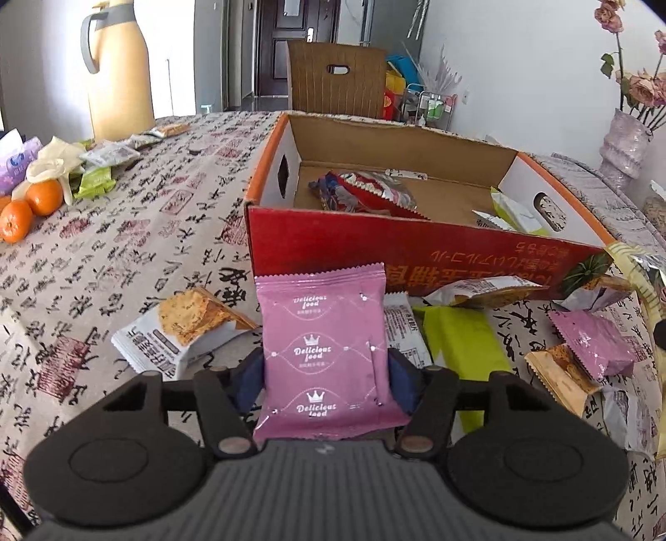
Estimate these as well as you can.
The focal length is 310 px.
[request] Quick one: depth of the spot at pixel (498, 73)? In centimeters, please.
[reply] 118
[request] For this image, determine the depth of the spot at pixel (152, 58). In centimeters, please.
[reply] 185
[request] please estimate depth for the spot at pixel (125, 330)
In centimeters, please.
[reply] 16
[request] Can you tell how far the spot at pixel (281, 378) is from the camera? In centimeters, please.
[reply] 13
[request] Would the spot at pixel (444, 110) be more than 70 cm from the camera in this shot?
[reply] Yes
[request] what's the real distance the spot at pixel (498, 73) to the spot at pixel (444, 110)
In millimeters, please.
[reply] 585
